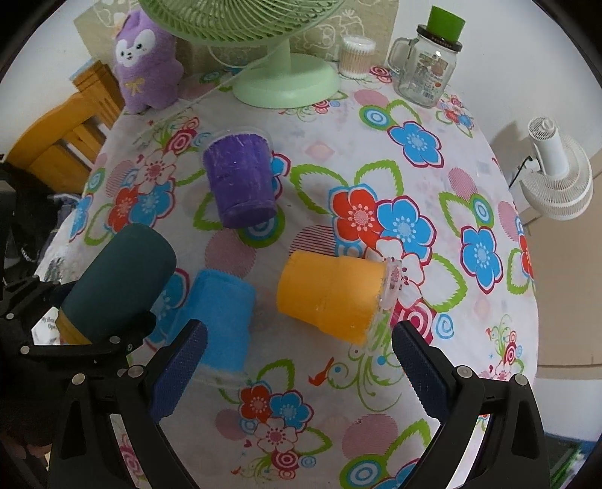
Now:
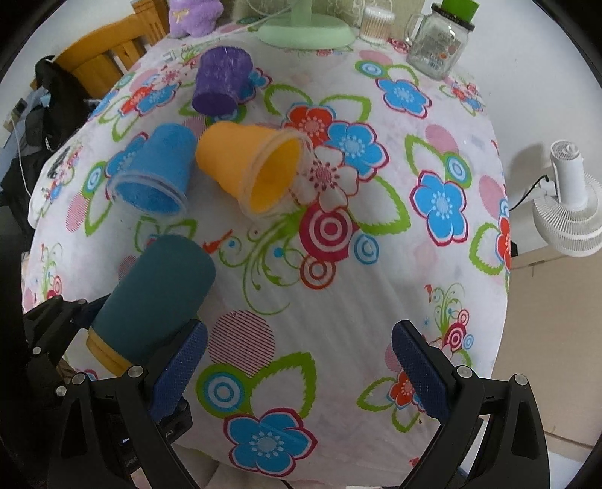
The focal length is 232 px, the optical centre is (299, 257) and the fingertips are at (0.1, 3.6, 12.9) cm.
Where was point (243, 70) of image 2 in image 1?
[266, 163]
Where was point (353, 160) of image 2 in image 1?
[411, 245]
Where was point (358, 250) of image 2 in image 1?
[439, 331]
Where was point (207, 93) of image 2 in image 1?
[244, 212]
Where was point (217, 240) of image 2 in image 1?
[321, 371]
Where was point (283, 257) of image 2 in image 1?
[386, 362]
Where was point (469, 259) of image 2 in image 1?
[508, 290]
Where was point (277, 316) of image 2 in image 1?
[394, 406]
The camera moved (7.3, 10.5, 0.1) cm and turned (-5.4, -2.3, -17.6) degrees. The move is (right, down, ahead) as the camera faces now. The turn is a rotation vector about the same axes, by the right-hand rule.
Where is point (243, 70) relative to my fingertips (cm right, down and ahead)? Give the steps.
Same point in image 1: (266, 163)
Lens distortion: too large to triangulate
Estimated depth ≈ 19.7 cm
Right of the camera ≈ -6.4 cm
Down from the camera ≈ -21.6 cm
From the fingertips = (right, down, depth) - fingertips = (-6.4, -21.6, 19.7) - (0.1, 3.6, 12.9) = (-6.5, -25.2, 6.8) cm
Would the fingertips close on that exact spot? no
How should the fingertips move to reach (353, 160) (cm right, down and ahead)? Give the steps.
Same point in image 1: (411, 245)
Lens distortion: too large to triangulate
Estimated depth ≈ 22.0 cm
Right of the camera ≈ 5.6 cm
Down from the camera ≈ -10.0 cm
From the fingertips = (right, down, depth) - fingertips = (5.6, -10.0, 22.0) - (0.1, 3.6, 12.9) = (5.5, -13.6, 9.1) cm
Would the fingertips close on that exact spot? no
